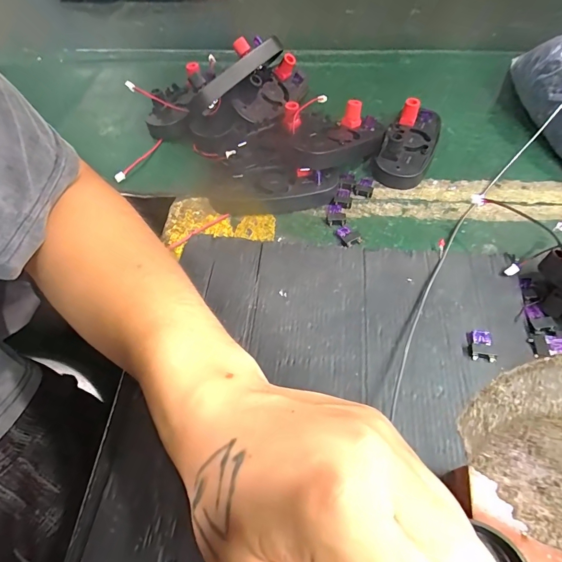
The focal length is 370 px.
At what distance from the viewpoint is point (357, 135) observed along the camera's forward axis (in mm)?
358

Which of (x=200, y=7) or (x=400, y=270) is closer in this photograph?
(x=400, y=270)

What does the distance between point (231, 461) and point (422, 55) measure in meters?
0.555

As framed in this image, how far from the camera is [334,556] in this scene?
10.6 centimetres

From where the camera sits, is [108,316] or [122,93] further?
[122,93]

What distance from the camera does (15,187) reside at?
0.736 feet

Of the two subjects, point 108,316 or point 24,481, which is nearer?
point 108,316

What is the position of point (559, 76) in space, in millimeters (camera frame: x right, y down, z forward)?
(264, -193, 354)

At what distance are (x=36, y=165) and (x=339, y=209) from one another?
0.226 meters

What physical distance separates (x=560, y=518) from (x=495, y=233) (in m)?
0.220

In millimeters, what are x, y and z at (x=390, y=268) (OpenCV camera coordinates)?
(86, -10, 294)

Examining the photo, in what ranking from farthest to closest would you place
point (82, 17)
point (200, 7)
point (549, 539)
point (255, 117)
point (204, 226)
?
point (82, 17) → point (200, 7) → point (255, 117) → point (204, 226) → point (549, 539)

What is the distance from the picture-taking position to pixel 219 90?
0.371 meters

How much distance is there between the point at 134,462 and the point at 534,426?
205mm

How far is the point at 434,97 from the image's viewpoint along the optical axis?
1.445ft

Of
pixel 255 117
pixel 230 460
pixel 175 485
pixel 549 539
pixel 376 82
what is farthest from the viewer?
pixel 376 82

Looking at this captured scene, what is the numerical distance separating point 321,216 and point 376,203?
53 millimetres

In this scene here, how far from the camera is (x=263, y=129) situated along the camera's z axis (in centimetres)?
37.9

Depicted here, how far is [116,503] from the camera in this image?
20.7 centimetres

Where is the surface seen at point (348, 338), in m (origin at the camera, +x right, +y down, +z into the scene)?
(0.048, 0.041, 0.264)

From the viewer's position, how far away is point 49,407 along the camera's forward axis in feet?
1.205

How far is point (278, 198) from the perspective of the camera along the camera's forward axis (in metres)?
0.326

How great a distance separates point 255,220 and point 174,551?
23.8 cm
